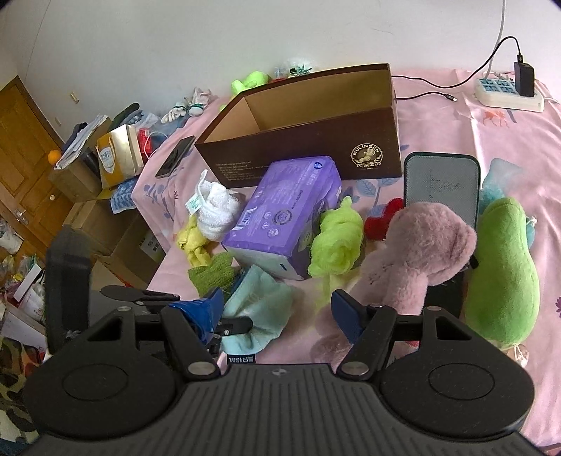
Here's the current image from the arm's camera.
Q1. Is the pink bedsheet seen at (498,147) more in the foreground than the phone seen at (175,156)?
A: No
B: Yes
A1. B

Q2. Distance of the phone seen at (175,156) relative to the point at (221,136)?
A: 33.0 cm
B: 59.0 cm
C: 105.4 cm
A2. A

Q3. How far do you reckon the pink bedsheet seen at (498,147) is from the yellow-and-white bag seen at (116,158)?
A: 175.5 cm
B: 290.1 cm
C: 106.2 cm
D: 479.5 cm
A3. C

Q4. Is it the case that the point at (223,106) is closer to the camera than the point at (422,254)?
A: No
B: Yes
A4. A

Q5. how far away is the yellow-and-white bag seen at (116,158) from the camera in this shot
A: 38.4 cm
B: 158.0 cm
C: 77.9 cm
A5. C

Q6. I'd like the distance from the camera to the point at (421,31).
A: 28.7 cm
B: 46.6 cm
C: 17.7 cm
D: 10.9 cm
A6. B

